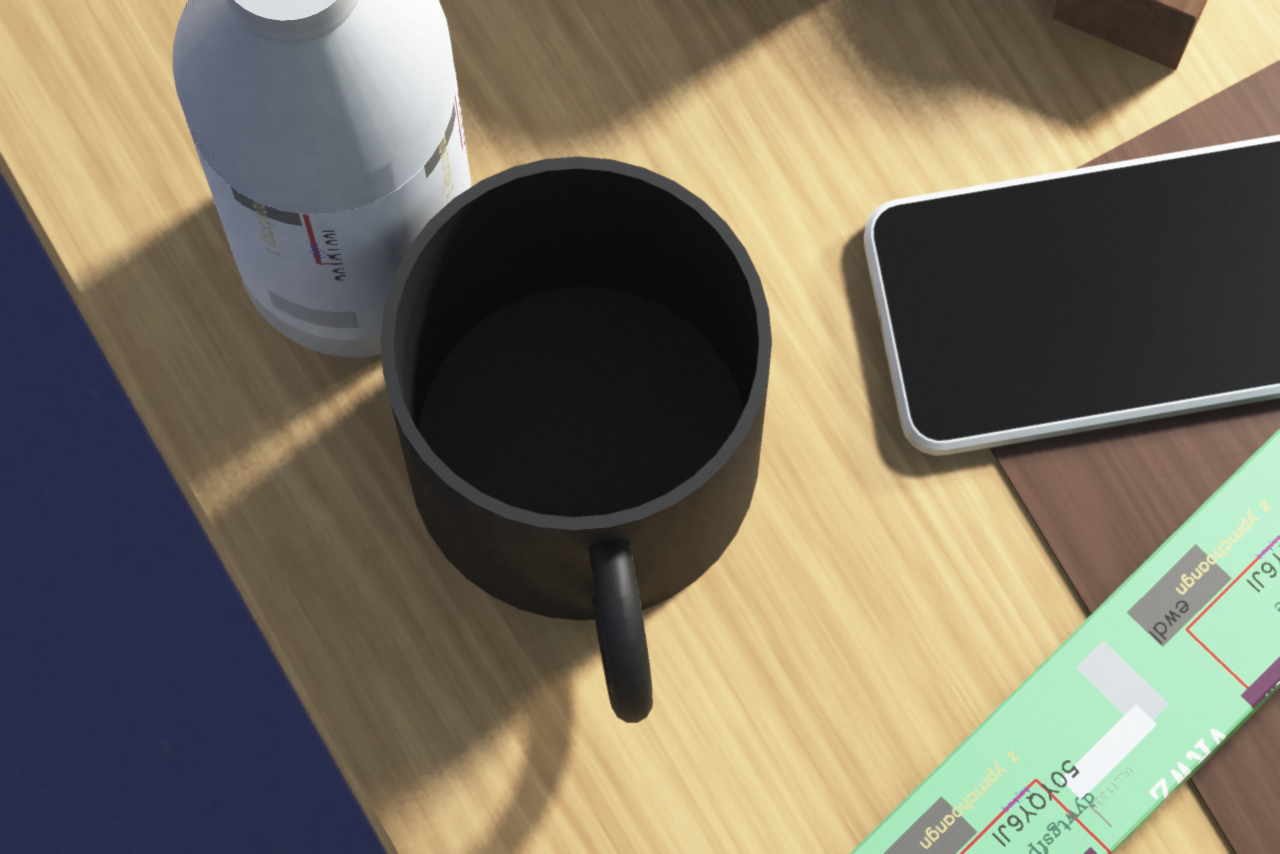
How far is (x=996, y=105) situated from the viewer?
92.7 centimetres

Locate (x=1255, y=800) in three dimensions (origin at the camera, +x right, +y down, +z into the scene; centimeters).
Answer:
(15.3, 9.3, 87.4)

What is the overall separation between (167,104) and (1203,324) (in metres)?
0.277

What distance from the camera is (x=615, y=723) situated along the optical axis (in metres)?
0.881

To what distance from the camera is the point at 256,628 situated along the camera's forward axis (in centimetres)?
177.9

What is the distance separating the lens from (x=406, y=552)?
89.3 centimetres

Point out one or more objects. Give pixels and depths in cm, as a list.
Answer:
- mug (580, 393): 90.1 cm

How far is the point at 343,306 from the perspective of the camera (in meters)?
0.867

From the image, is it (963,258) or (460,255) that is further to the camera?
(963,258)

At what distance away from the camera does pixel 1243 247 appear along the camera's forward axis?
2.970 ft

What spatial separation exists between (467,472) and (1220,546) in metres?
0.190

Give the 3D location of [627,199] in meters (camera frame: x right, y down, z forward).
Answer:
(-0.003, -0.054, 0.840)

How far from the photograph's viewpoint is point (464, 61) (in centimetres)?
93.1

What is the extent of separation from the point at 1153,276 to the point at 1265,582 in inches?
3.73

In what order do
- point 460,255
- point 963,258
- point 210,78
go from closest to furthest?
point 210,78
point 460,255
point 963,258

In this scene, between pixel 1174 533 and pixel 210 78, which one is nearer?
pixel 210 78

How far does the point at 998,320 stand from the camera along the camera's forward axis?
2.952 feet

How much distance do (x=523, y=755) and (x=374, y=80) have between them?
0.637ft
